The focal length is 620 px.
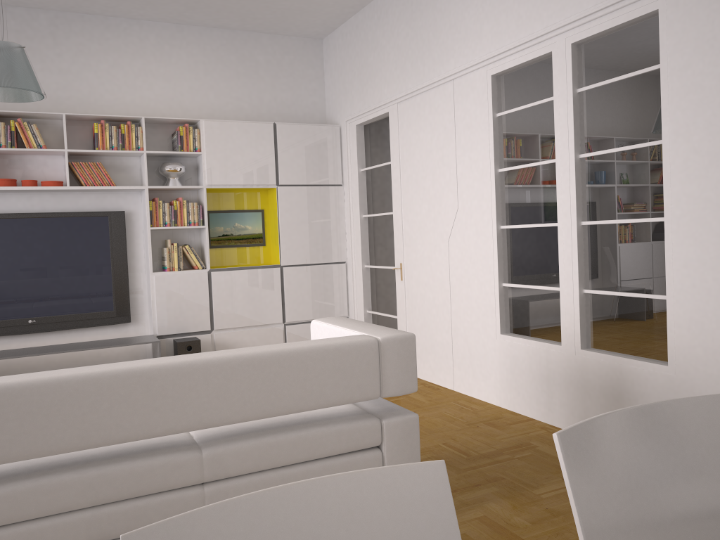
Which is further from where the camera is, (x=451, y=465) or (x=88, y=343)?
(x=88, y=343)

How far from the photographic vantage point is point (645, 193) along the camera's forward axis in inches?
133

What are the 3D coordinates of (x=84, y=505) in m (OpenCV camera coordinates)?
(-0.94, 0.85, 2.12)

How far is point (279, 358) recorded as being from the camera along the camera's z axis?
7.92ft

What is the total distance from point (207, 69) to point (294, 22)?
1021 mm

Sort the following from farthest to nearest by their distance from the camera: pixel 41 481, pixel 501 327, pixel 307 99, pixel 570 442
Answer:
pixel 307 99 → pixel 501 327 → pixel 41 481 → pixel 570 442

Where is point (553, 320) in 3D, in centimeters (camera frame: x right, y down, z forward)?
(126, 41, 404)

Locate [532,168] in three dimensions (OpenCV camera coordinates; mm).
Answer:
(1147, -589, 4144)

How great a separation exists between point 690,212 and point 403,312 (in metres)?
2.96

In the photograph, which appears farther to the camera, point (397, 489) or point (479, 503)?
point (479, 503)

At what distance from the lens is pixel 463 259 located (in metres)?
4.82

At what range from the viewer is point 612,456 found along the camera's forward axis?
113cm

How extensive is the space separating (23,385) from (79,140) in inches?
172

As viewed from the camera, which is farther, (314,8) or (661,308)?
(314,8)

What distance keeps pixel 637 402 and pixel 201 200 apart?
4381 millimetres

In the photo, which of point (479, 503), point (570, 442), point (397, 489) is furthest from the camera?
point (479, 503)

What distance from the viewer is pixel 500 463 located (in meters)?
3.43

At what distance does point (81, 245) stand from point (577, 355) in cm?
444

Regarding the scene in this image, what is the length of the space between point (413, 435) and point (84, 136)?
4.65 m

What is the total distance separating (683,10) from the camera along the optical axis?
306 cm

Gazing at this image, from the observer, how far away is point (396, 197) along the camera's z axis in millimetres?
5692

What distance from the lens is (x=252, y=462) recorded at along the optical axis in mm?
2378

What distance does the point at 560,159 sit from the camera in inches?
152
